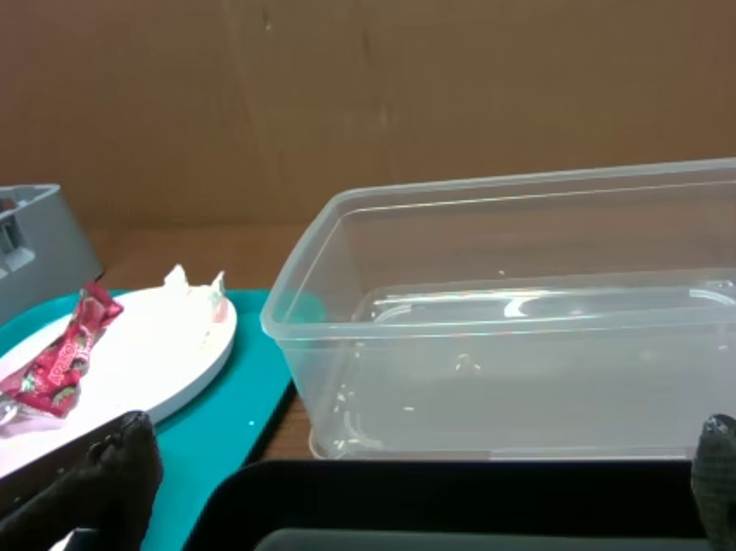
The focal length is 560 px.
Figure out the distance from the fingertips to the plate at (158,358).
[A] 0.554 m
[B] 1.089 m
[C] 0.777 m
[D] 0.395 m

D

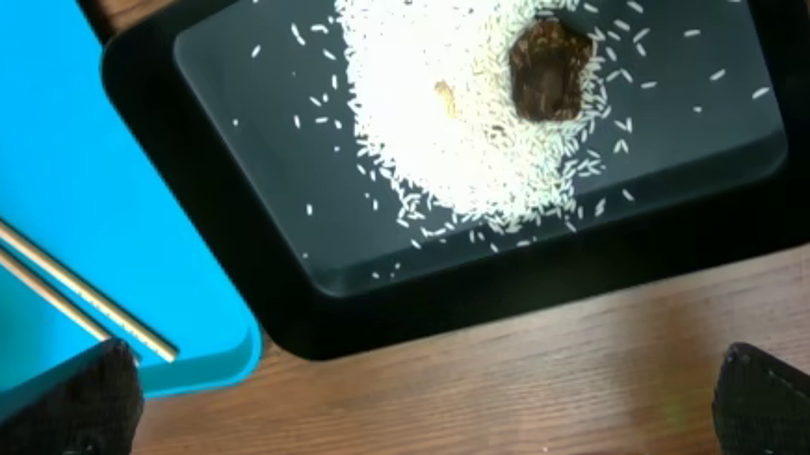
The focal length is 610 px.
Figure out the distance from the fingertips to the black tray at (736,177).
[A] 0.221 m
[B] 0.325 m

A

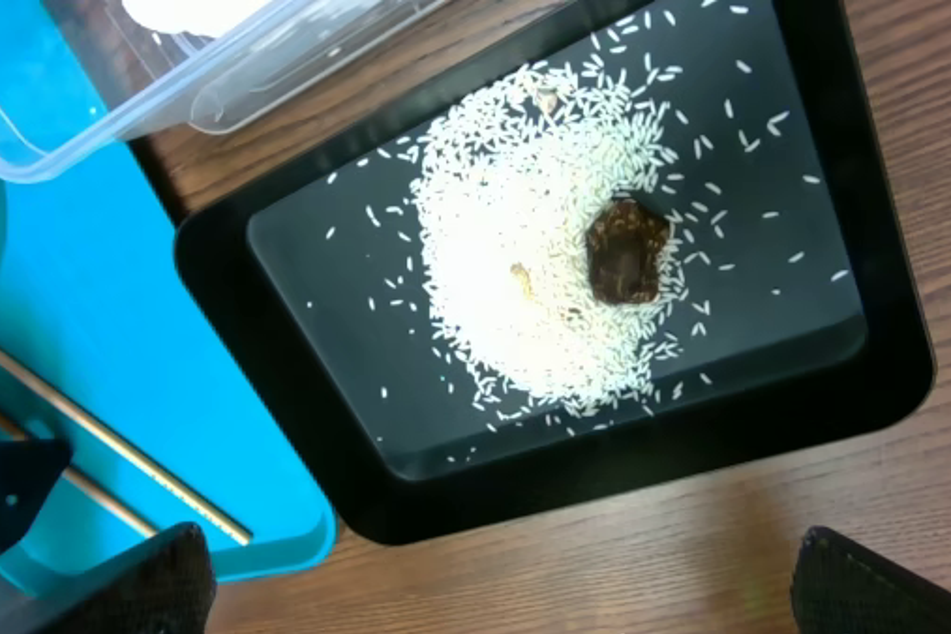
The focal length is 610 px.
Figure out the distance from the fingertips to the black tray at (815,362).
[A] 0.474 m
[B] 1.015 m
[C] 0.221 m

C

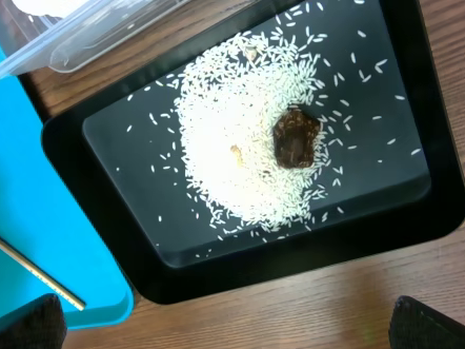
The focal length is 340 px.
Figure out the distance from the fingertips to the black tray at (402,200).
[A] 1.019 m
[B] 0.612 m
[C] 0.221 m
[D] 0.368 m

C

